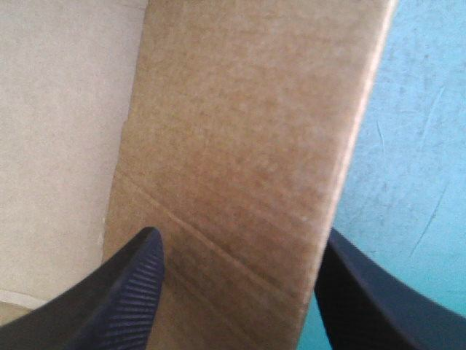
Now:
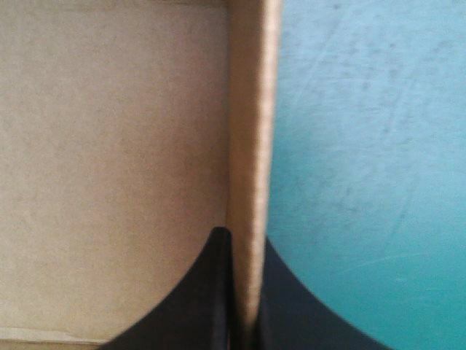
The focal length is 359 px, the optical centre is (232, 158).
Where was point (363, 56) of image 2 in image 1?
[401, 64]
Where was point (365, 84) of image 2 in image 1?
[402, 89]
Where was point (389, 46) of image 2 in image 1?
[424, 57]
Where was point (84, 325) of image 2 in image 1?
hidden
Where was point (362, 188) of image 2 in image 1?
[397, 186]
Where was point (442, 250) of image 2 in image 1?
out of view
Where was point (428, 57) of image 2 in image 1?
[458, 69]
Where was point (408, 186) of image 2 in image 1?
[439, 187]
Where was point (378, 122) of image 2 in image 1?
[413, 124]
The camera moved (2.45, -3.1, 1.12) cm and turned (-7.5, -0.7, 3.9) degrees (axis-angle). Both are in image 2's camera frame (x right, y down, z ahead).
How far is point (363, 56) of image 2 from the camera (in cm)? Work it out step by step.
Same point in image 1: (401, 64)
Lens distortion: small
With the camera's turn undone = (401, 64) rotated by (7.5, 0.7, -3.9) degrees = (406, -1)
Parallax in y = -1 - 56 = -57 px
Pixels from centre = -1 - 158 = -159 px
Depth = (focal length * move down - pixels from centre * move ahead) / parallax = (359 * (-3.1) - (-159) * 1.12) / (-57) = (-1112.9 - (-178.08)) / (-57) = -934.82 / (-57) = 16.4 cm
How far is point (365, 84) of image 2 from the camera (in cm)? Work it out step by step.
Same point in image 1: (402, 89)
Lens distortion: small
With the camera's turn undone = (402, 89) rotated by (7.5, 0.7, -3.9) degrees = (407, 26)
Parallax in y = 26 - 84 = -58 px
Pixels from centre = 26 - 158 = -132 px
Depth = (focal length * move down - pixels from centre * move ahead) / parallax = (359 * (-3.1) - (-132) * 1.12) / (-58) = (-1112.9 - (-147.84)) / (-58) = -965.06 / (-58) = 16.6 cm
